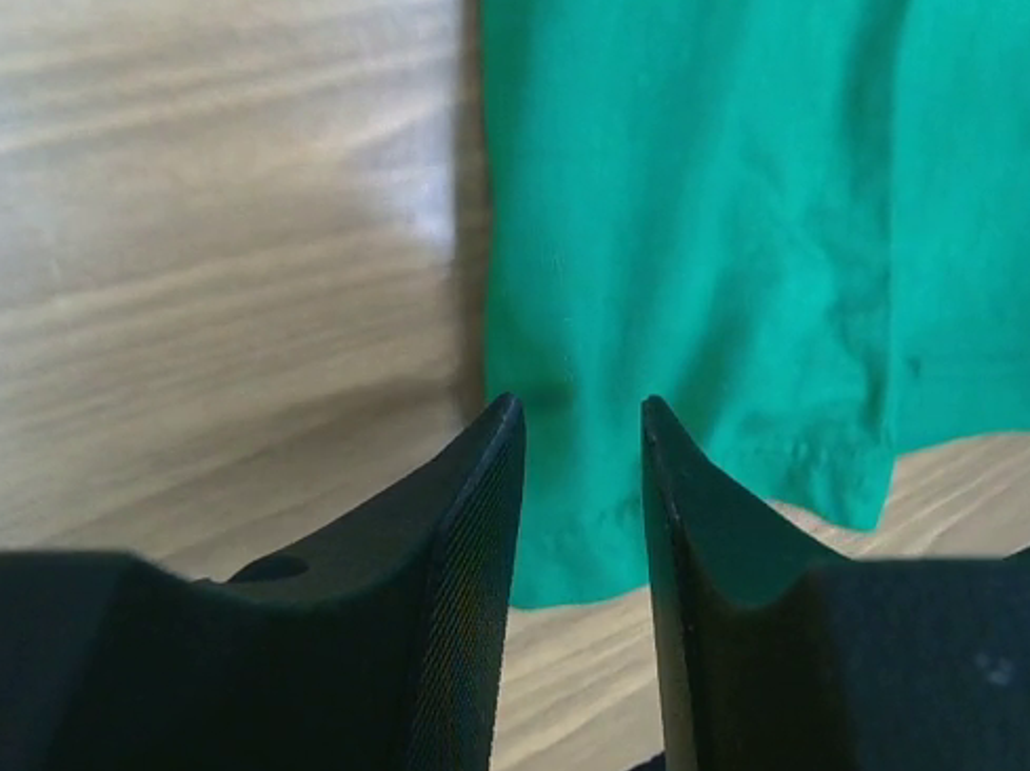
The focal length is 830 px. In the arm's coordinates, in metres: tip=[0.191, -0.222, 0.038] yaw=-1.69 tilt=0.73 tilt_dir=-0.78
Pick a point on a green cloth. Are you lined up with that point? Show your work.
Green cloth: pixel (828, 53)
Where the gripper would land if lowered vertically: (527, 372)
Offset right in the picture ≈ 0.076 m
Offset up in the picture ≈ 0.062 m
Picture right, in the arm's axes = (cos(yaw), sin(yaw)) = (cos(-1.69), sin(-1.69)) = (-0.119, -0.993)
Picture up, in the arm's axes = (-sin(yaw), cos(yaw)) = (0.993, -0.119)
Move = offset right · picture right + offset up · picture up = 0.076 · (-0.119, -0.993) + 0.062 · (0.993, -0.119) = (0.053, -0.083) m
Goal = tip + move = (0.191, -0.222) + (0.053, -0.083) = (0.244, -0.305) m
Distance to move = √(0.053² + (-0.083)²) = 0.098 m
Lined up (within 0.02 m)? 0.098 ≥ 0.02, so no
